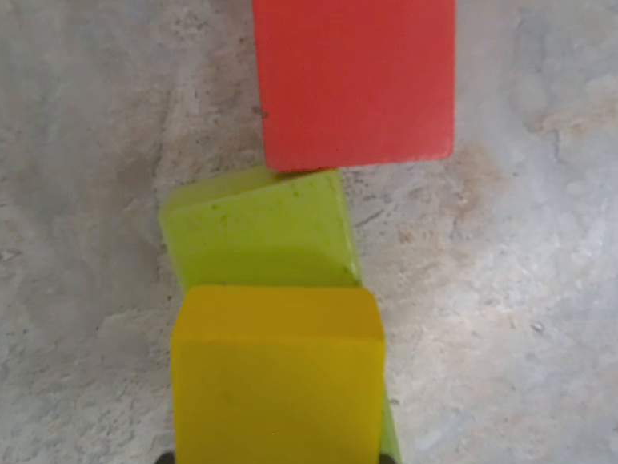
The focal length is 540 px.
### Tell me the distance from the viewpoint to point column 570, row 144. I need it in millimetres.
Somewhere near 93 mm.

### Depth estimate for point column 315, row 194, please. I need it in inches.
About 3.3 in from the camera.

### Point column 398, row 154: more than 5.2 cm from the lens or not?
Yes

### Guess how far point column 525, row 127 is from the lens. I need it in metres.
The camera is 0.092 m from point column 525, row 127.

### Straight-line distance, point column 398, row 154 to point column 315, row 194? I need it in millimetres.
Roughly 14 mm in a straight line.

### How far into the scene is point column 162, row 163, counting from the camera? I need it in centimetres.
Roughly 9.1 cm.

